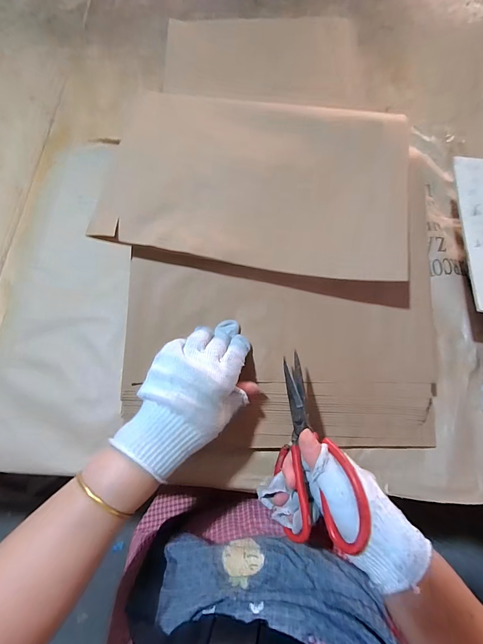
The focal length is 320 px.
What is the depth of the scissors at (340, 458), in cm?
31.1
